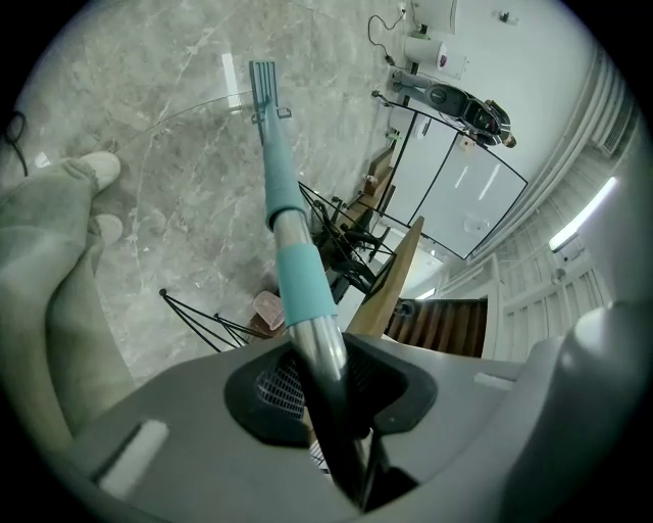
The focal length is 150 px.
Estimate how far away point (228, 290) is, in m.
0.814
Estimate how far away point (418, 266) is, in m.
3.810
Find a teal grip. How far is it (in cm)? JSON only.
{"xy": [307, 298], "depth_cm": 9.9}
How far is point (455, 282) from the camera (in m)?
2.811
